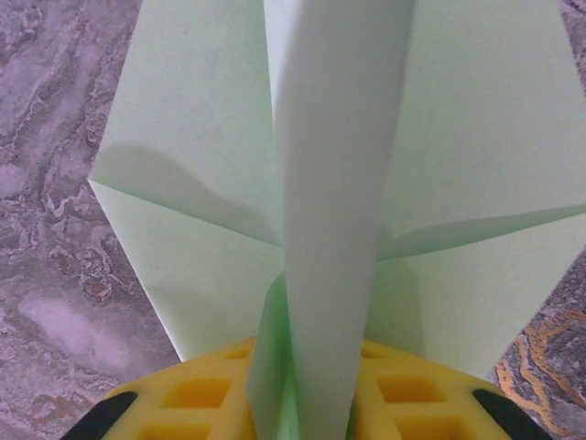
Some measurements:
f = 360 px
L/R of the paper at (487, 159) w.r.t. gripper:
Right
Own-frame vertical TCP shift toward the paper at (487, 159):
Up
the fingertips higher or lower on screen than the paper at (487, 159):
Lower
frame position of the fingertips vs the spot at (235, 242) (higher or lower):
Lower
